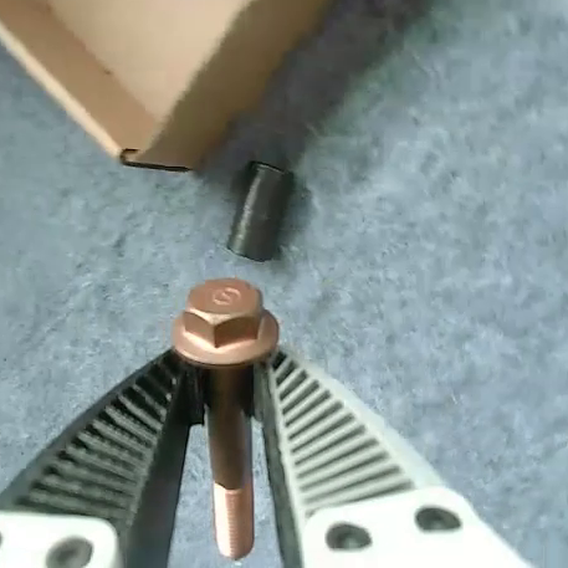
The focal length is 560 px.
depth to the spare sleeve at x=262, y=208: 8 in
